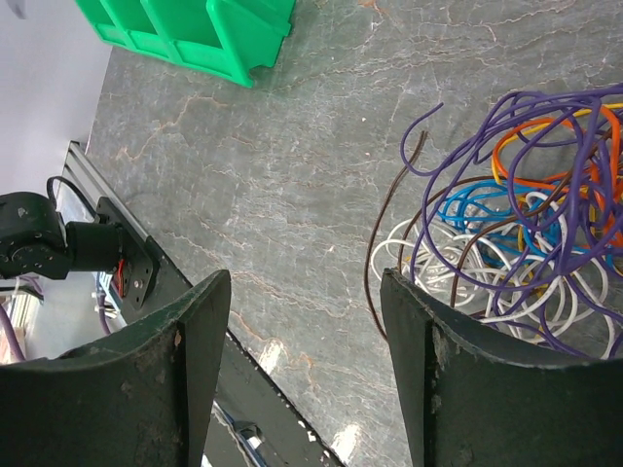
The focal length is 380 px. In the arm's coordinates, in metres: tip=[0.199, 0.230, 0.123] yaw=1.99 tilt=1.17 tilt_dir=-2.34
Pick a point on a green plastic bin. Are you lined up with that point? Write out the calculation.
Green plastic bin: pixel (221, 38)
Spot straight below the gripper: (425, 282)
Error right in the picture ≈ -0.124 m
Error up in the picture ≈ 0.186 m
Picture right, in the arm's axes = (cos(yaw), sin(yaw)) = (cos(1.99), sin(1.99)) = (-0.407, 0.913)
Picture up, in the arm's axes = (-sin(yaw), cos(yaw)) = (-0.913, -0.407)
Move = error right × picture right + error up × picture up = -0.124 × (-0.407, 0.913) + 0.186 × (-0.913, -0.407) = (-0.119, -0.189) m
New position = tip + move = (0.199, 0.230) + (-0.119, -0.189) = (0.080, 0.041) m
Distance to move = √((-0.119)² + (-0.189)²) = 0.223 m
Lined up (within 0.02 m)? 0.223 ≥ 0.02, so no
